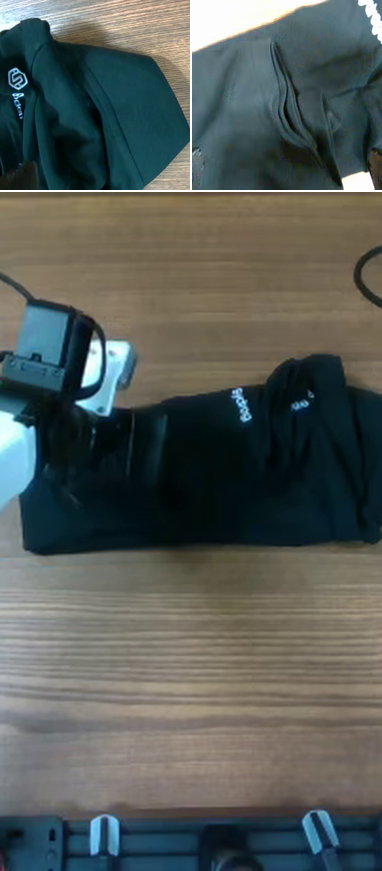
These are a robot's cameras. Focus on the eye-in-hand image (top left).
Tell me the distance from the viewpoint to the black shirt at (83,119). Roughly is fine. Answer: about 19 cm
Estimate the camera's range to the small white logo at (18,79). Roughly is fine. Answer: about 19 cm
